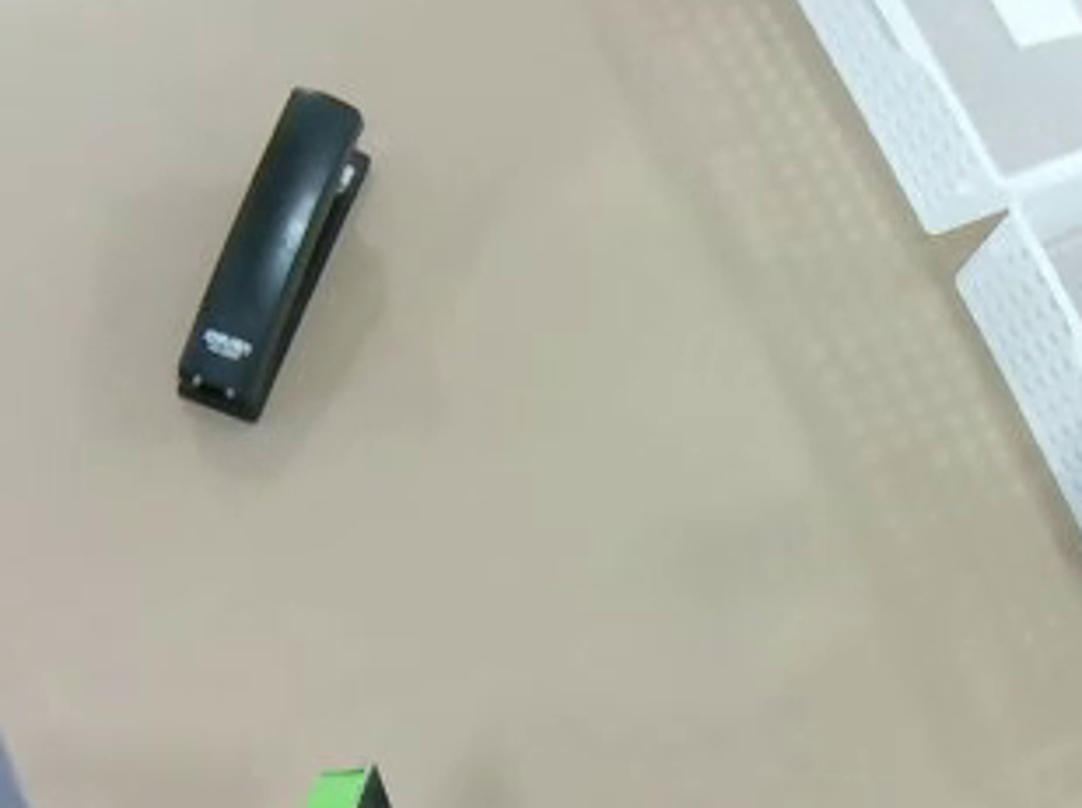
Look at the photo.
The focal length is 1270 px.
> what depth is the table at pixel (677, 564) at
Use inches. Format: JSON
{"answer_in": 19.3}
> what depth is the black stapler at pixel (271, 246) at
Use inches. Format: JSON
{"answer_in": 17.0}
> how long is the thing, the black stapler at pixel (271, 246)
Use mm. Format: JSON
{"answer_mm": 120}
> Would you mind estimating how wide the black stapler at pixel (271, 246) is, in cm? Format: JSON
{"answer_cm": 3.6}
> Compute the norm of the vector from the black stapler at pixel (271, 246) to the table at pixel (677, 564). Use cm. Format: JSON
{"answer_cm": 19.5}
